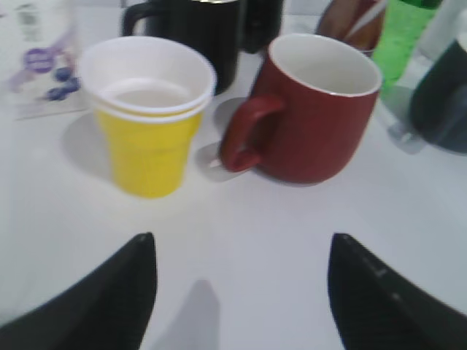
Measure the width of the yellow cup at (147, 117) from the image.
A: 0.01 m
B: 0.03 m
C: 0.02 m
D: 0.06 m
Answer: D
How long is it, the yellow cup at (147, 117)?
A: 0.09 m
B: 0.17 m
Answer: A
